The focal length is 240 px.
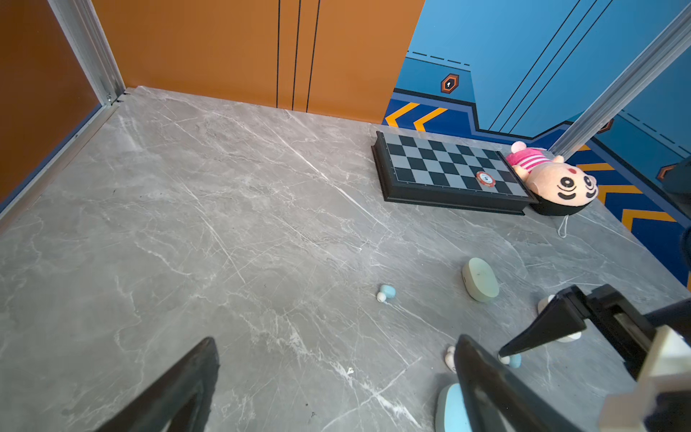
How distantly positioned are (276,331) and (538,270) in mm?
448

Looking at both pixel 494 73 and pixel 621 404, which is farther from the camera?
pixel 494 73

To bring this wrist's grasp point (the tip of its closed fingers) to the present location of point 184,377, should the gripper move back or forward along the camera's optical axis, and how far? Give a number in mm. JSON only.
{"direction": "back", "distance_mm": 25}

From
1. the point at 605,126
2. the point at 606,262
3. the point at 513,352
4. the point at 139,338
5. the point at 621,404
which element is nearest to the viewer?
the point at 621,404

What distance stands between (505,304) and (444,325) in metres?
0.12

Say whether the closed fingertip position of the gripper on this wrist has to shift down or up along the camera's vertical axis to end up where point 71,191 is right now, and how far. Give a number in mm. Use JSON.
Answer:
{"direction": "up", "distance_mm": 77}

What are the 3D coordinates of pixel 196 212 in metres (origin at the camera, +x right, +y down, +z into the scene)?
(-0.204, 0.001, 0.352)

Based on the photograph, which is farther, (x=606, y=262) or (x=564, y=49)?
(x=564, y=49)

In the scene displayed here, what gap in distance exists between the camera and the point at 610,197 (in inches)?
25.61

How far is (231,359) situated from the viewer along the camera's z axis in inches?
9.98

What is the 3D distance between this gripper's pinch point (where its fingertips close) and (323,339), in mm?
209

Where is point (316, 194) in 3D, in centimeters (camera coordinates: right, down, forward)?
(-3.6, -2.8, 42.3)

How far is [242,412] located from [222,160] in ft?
1.14

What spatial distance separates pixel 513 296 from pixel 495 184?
0.21 m

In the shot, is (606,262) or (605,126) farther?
(605,126)

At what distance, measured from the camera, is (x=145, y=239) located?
0.31m

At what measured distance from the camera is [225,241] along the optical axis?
33.3cm

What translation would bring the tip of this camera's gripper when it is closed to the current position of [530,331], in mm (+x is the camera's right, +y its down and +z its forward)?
(166, 45, 112)

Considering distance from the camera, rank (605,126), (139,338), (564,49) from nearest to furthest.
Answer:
(139,338) < (564,49) < (605,126)

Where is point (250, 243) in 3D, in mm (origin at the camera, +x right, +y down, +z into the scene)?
(-121, 42, 339)

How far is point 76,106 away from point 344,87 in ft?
1.73

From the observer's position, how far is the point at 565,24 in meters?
0.53

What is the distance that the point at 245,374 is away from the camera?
24.8 centimetres

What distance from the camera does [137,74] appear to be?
515 mm

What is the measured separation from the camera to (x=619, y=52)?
1.904 ft

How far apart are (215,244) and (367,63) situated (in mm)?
475

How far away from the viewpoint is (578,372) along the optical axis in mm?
324
